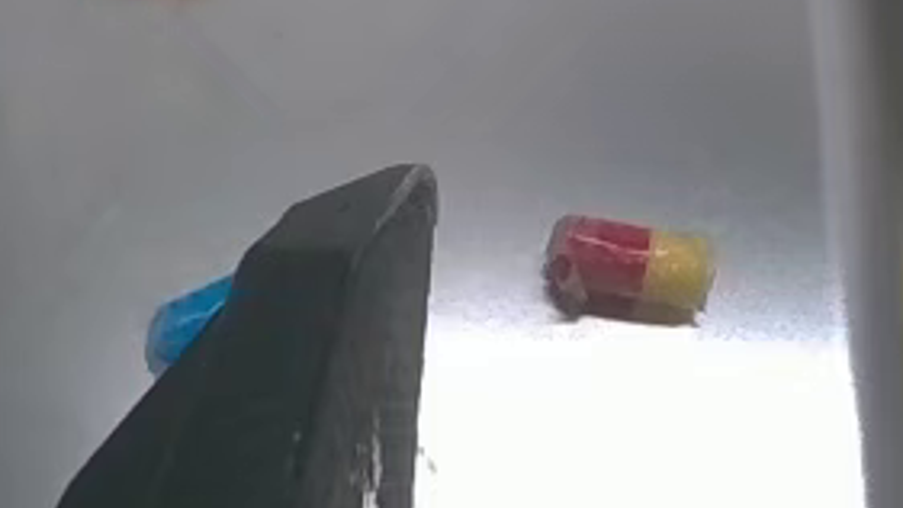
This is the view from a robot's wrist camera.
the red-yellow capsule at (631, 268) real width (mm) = 11
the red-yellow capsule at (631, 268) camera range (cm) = 14
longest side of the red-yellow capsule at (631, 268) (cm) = 2
